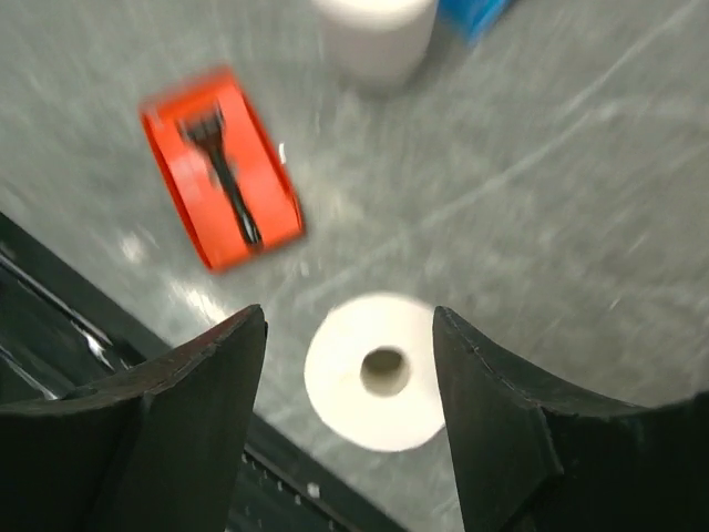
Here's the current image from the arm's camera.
camera distance: the surface at x=667, y=452 less than the surface at x=474, y=169? Format: JSON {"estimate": true}
What distance is the surface at x=289, y=104 from the camera at in cm? No need to be exact. Format: JSON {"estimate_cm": 43}
How far away does the surface at x=139, y=74 sit from the point where this was shot in cm? No need to be exact. Format: JSON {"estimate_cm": 43}
